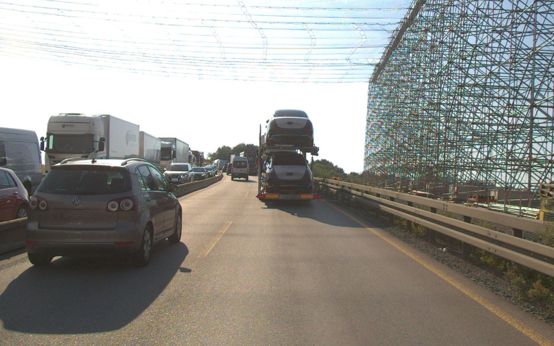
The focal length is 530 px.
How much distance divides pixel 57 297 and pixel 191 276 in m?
1.78

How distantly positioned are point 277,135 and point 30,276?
13.7m

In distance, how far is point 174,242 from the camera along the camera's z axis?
32.7ft

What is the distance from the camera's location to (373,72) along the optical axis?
78.1m

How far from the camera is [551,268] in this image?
5.88 meters

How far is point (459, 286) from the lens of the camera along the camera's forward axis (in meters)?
6.89

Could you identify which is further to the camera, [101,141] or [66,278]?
[101,141]

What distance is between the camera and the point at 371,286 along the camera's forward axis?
692 centimetres

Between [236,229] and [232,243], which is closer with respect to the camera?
[232,243]

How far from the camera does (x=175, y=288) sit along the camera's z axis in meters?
6.85

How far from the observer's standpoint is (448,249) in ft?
33.0

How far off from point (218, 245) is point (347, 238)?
2.90 metres

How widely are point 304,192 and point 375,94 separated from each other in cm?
5656

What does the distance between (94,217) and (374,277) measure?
3.86 m

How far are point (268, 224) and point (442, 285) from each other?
26.0 feet

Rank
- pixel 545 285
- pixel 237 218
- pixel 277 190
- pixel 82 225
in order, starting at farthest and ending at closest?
pixel 277 190, pixel 237 218, pixel 82 225, pixel 545 285

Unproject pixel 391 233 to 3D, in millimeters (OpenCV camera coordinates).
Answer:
(2726, 1366, 12559)

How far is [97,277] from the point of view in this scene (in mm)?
7369

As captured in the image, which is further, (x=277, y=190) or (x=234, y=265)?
(x=277, y=190)

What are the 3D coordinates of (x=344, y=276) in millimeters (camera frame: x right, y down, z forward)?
(959, 1409, 7591)

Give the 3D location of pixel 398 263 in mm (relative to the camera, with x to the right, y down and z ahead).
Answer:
(1955, 1397, 8541)

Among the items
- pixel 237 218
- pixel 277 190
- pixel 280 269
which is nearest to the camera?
pixel 280 269

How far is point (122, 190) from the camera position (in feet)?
24.2
